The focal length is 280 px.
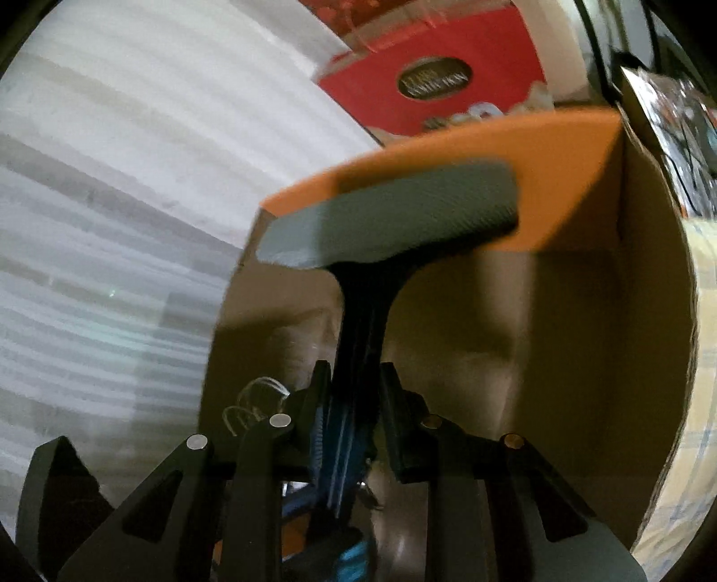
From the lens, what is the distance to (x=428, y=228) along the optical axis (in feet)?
0.301

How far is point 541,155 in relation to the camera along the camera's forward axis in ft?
0.249

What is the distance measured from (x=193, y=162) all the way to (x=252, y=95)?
0.343 ft

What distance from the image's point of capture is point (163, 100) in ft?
0.523

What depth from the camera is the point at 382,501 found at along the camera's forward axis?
156 mm

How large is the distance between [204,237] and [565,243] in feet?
1.004

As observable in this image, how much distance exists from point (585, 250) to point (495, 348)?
3.32 inches

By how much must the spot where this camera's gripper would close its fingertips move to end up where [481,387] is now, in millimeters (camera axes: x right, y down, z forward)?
(77, 17, 16)

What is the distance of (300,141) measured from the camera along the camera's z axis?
0.279 m

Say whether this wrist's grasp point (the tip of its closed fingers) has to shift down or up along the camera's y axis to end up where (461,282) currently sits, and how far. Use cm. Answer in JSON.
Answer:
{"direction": "up", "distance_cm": 4.7}

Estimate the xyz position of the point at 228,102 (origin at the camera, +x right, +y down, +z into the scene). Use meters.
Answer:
(-0.125, -0.200, 0.209)

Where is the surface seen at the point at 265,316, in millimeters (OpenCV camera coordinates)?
(-68, 15, 213)

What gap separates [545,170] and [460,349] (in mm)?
116

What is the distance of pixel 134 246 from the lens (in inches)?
8.87

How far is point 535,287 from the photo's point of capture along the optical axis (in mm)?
138

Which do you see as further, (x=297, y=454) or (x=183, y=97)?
(x=183, y=97)

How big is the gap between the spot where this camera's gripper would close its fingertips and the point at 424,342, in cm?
7.0

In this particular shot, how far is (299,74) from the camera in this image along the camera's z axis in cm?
24.2

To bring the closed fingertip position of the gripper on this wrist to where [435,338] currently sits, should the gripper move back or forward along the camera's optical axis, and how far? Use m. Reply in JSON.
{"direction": "forward", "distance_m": 0.046}

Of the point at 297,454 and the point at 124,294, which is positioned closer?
the point at 297,454

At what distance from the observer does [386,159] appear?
0.390ft

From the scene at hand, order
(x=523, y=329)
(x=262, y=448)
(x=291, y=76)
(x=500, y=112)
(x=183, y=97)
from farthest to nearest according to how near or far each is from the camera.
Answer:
(x=500, y=112) > (x=291, y=76) > (x=183, y=97) > (x=523, y=329) > (x=262, y=448)

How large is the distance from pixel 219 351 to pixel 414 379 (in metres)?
0.152

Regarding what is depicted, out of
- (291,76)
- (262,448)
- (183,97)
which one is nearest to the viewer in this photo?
(262,448)

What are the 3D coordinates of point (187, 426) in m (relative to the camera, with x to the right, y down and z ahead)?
(-0.277, 0.219, 0.369)

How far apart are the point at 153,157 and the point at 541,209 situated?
0.273m

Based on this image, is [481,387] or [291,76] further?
[291,76]
